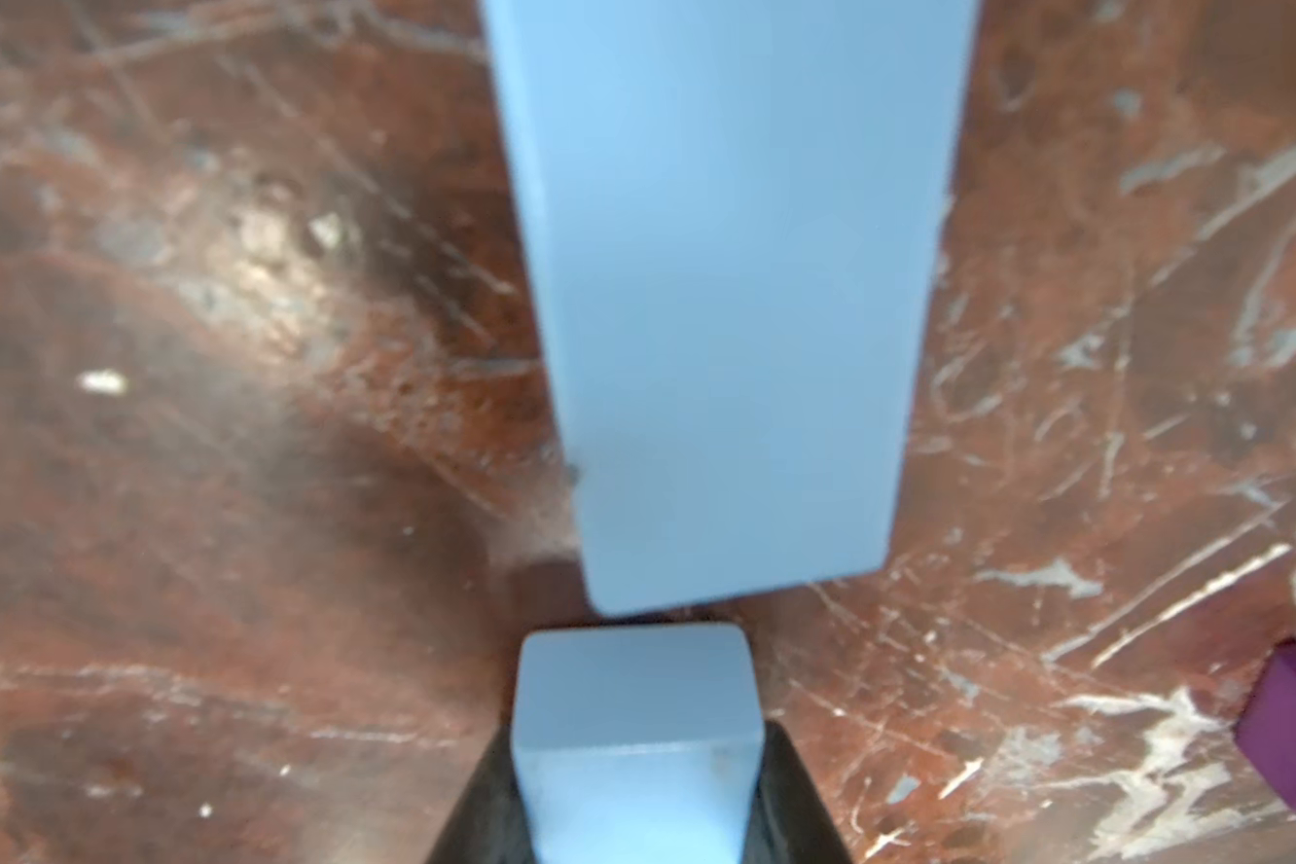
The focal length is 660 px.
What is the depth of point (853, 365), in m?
0.051
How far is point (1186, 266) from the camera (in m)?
0.069
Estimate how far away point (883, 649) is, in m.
0.098
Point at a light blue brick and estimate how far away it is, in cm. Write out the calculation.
Position in the image: (630, 816)
Edge pixels: (522, 800), (756, 785)
Apparent size = √((756 − 522)² + (800 − 785)²) = 234 px
Physical size ≈ 2.8 cm
Depth = focal length × physical size ÷ apparent size = 660 × 2.8 ÷ 234 = 7.9 cm
